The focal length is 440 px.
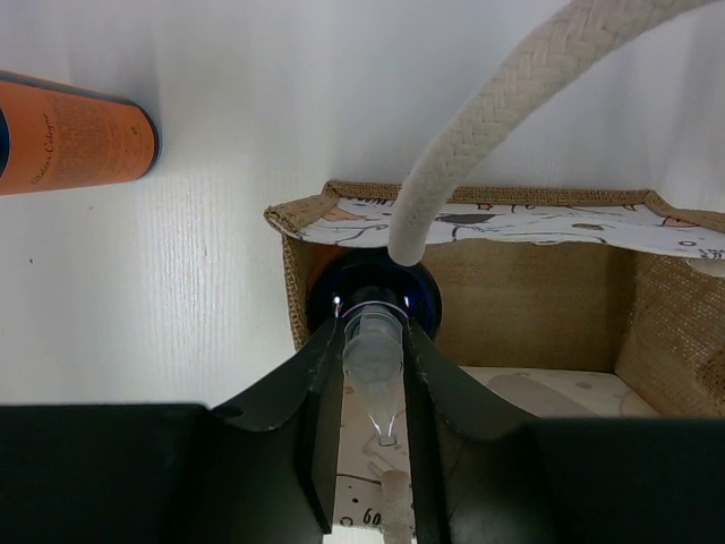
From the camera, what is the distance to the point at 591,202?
292 millimetres

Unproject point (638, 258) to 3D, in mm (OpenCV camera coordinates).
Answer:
(166, -8, 270)

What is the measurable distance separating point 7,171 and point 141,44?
0.15 m

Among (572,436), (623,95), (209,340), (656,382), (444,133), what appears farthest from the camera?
(209,340)

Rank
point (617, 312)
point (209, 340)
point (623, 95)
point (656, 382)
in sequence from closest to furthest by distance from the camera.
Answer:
1. point (656, 382)
2. point (623, 95)
3. point (617, 312)
4. point (209, 340)

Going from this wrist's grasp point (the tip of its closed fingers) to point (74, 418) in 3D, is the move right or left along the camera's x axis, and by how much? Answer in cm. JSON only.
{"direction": "left", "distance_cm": 2.4}

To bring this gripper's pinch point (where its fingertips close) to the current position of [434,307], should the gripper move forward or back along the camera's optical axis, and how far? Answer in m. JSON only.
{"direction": "forward", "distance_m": 0.030}

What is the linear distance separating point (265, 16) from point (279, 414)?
0.919 ft

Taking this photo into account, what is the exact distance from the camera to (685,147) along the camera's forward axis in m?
0.28

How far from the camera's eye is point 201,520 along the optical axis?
4.2 centimetres

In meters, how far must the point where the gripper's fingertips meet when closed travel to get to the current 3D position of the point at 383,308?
0.009

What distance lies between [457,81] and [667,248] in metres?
0.18

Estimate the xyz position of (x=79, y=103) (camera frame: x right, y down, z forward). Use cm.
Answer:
(-14.7, -8.6, 22.3)

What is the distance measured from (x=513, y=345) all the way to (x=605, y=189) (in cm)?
12.3

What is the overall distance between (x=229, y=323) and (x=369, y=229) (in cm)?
19.0

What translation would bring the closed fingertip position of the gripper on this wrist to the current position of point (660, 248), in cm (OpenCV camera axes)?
(10.0, -2.7, 0.2)

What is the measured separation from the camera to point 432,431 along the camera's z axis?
0.07 metres

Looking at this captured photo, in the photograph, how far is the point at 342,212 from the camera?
0.23 meters

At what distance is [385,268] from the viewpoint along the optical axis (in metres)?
0.17

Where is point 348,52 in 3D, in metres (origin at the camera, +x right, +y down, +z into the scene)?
(-0.013, -0.140, 0.280)

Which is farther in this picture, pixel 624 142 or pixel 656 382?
pixel 624 142

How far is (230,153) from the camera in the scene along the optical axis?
299 millimetres

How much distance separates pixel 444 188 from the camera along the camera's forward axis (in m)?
0.09

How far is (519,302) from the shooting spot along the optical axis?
12.32 inches

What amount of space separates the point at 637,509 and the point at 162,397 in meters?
0.38

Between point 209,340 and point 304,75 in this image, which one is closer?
point 304,75

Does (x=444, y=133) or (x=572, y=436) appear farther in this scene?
(x=444, y=133)
